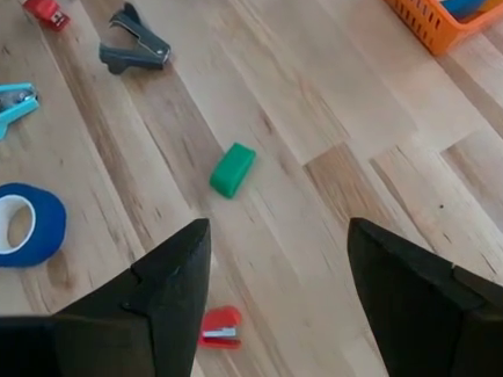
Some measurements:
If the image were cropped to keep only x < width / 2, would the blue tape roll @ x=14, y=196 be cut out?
no

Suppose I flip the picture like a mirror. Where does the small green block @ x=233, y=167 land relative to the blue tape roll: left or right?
left

